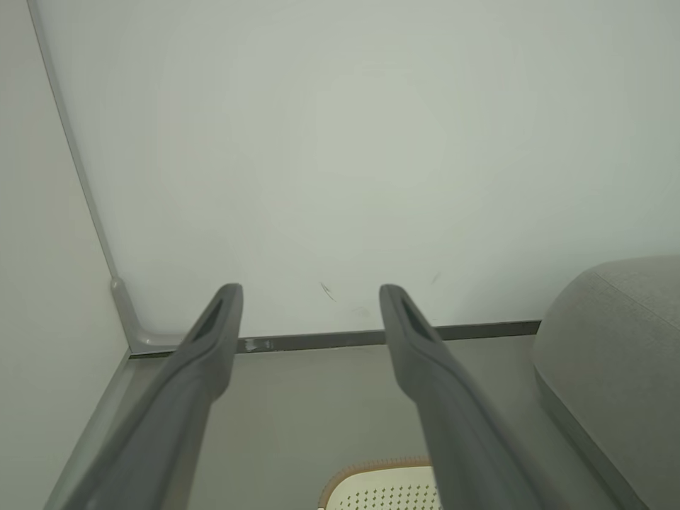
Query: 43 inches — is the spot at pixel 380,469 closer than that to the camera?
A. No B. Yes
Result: B.
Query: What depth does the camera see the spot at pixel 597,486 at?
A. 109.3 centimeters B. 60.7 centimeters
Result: B.
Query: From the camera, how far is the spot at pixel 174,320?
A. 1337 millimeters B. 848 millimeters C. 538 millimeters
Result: B.
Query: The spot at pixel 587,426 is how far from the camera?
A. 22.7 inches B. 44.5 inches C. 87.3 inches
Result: A.
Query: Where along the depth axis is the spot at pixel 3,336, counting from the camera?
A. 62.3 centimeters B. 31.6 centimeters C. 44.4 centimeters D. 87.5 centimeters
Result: C.
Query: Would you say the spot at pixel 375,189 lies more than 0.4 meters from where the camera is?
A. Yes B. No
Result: A.
